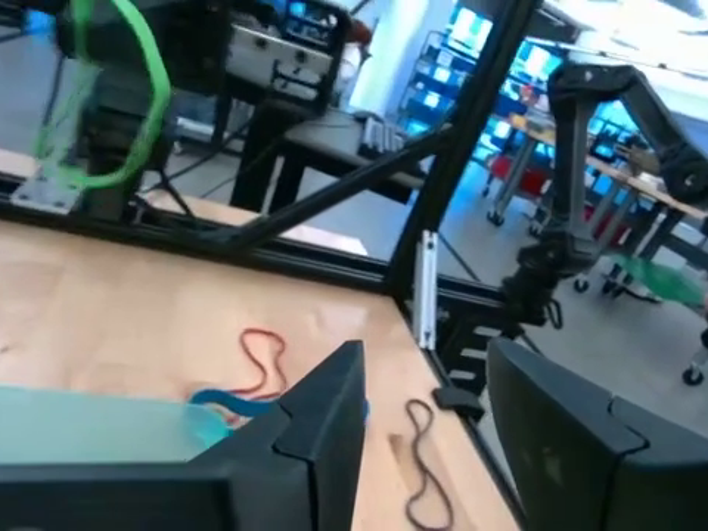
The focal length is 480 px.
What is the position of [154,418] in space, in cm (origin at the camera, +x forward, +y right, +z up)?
(27.7, -11.4, -8.7)

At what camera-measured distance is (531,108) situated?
15.995ft

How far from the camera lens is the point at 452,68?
14.863 ft

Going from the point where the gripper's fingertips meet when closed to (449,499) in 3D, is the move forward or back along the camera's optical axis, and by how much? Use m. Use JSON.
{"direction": "forward", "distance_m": 0.264}

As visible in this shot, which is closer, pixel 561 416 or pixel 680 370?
pixel 561 416

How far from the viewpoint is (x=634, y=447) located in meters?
0.057

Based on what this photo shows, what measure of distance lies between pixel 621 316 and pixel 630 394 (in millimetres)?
1379

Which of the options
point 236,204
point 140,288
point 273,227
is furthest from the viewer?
point 236,204

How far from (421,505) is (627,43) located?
5.470 meters

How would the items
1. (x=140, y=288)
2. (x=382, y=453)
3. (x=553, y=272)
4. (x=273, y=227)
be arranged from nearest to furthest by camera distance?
(x=382, y=453) < (x=140, y=288) < (x=273, y=227) < (x=553, y=272)

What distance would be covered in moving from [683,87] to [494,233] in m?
2.410

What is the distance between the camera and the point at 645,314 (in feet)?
13.478

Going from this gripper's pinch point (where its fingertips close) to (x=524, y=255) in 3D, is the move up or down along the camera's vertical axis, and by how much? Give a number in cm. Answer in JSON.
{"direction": "up", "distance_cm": 3.6}

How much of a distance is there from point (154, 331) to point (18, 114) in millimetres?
3248

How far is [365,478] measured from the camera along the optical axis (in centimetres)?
36.2

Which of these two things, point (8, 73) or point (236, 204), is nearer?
point (236, 204)

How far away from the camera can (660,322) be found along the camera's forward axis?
404.9 cm

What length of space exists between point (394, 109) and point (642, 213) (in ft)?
8.131

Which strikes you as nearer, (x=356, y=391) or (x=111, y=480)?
(x=111, y=480)

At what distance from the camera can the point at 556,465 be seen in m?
0.071

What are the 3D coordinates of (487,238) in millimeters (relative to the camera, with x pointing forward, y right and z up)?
(4190, 1190, 242)

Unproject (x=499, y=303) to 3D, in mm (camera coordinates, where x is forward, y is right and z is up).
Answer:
(734, 228, -59)

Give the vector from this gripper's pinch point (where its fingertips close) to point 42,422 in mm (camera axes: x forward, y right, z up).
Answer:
(152, -182, -64)

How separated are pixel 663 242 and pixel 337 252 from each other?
4.283 meters

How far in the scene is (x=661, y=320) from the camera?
411.2 centimetres

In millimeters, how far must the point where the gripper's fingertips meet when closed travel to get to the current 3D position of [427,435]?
352

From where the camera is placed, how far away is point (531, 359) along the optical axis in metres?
0.089
